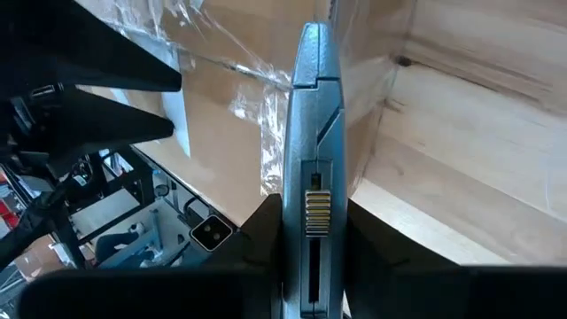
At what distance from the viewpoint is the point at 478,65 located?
0.495 feet

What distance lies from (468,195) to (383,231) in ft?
0.475

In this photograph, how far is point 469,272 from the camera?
38 millimetres

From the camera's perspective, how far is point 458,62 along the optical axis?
0.156m

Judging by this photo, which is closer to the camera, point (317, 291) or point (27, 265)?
point (317, 291)

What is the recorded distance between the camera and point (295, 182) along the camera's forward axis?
0.079 metres

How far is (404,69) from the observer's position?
0.573 feet

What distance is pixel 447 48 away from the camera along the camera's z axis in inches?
6.14

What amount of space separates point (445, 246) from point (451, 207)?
3.6 centimetres

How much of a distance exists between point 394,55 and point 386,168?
81 millimetres

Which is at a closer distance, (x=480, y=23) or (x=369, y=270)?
(x=369, y=270)

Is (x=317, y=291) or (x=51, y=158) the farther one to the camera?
(x=51, y=158)

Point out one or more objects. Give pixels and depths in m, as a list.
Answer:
- grey utility knife (309, 159): 0.078 m

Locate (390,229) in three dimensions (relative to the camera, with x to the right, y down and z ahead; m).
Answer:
(0.028, 0.019, 0.075)

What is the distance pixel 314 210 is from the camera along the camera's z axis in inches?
3.04

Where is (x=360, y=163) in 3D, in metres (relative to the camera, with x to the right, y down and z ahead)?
(0.060, 0.003, 0.222)

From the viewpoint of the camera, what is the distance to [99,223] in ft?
8.375
